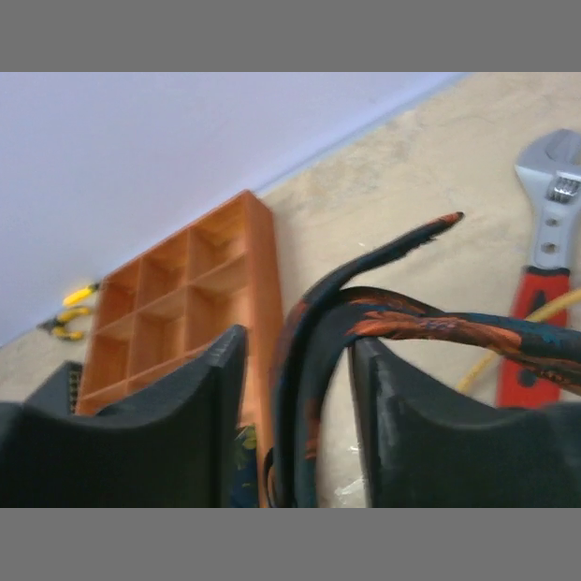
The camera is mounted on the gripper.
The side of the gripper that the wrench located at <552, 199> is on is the right.
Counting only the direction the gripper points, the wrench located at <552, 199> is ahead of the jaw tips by 15.4cm.
